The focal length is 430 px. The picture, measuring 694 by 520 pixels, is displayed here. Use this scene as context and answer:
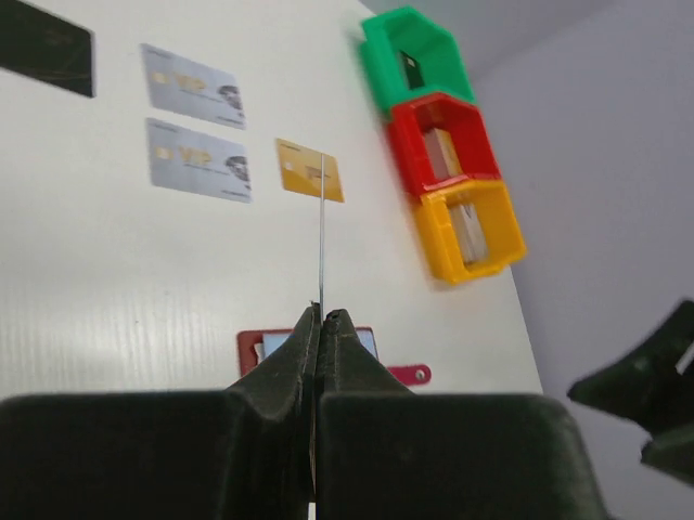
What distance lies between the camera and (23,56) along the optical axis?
252 mm

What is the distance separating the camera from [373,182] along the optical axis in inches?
20.22

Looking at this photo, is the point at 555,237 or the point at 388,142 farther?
the point at 555,237

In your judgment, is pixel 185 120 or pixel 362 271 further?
pixel 362 271

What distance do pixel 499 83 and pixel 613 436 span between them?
692 millimetres

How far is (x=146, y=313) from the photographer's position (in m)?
0.266

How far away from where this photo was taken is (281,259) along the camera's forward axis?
1.196 feet

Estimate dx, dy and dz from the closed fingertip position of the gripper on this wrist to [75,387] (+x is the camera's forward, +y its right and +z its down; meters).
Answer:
(0.077, -0.141, 0.047)

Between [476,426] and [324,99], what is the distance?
0.499 m

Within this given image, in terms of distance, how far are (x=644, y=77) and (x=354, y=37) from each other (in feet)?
1.644

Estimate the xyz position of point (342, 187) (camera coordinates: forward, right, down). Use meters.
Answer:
(0.461, -0.008, -0.084)

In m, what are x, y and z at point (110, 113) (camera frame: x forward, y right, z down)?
(0.284, -0.162, -0.103)

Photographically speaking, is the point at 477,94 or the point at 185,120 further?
the point at 477,94

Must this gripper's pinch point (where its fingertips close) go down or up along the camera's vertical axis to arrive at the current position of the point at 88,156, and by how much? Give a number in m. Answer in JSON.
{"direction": "up", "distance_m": 0.087}

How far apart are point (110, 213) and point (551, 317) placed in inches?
29.30

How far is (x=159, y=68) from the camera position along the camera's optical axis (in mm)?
325

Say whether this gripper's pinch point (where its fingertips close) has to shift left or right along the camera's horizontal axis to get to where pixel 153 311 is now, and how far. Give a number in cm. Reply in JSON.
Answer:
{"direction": "left", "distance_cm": 11.9}

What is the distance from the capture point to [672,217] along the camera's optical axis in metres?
0.671

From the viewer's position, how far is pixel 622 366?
0.291m

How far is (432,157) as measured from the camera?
642 millimetres

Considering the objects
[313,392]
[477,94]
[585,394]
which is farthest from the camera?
[477,94]

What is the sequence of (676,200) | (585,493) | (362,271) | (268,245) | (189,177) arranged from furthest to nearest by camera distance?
(676,200) > (362,271) > (268,245) > (189,177) > (585,493)

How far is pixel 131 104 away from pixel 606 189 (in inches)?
29.17

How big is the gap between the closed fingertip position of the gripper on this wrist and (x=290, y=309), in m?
0.213

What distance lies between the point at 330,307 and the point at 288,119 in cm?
19.2

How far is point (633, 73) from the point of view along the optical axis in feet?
2.334

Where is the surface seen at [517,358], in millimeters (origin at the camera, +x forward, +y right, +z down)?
(705, 280, 155)
